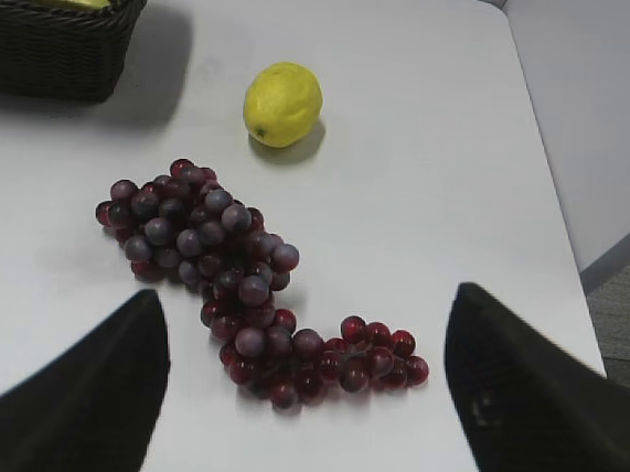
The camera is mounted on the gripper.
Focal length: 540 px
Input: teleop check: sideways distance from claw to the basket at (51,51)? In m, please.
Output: left: 0.175 m
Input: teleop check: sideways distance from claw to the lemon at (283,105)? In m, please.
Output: left: 0.016 m
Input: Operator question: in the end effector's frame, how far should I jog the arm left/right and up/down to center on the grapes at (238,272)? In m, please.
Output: left: 0.040 m and down: 0.087 m
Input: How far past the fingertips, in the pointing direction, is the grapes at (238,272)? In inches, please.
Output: 6.9 in
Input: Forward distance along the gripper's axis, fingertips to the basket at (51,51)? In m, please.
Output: 0.299 m
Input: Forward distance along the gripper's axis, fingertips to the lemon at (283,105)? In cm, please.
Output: 29.9 cm
